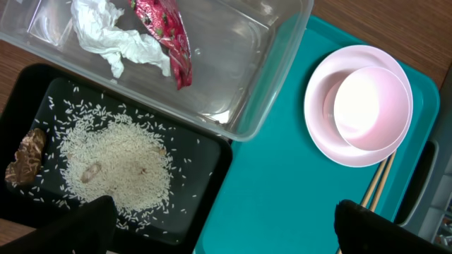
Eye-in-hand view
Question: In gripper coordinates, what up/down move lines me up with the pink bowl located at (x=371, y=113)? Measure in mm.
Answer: 69 millimetres down

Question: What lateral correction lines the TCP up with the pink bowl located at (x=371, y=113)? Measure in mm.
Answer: 232 millimetres to the right

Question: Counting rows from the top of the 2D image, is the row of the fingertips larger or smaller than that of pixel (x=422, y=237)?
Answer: smaller

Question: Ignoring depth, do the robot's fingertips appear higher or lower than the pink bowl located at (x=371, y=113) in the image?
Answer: lower

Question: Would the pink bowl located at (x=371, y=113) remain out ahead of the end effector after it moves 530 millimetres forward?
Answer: no

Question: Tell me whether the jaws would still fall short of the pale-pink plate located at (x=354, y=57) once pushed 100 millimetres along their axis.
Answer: yes

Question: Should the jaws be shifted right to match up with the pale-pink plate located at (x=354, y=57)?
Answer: yes

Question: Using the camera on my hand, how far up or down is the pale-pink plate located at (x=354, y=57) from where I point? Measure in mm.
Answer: 15 millimetres up

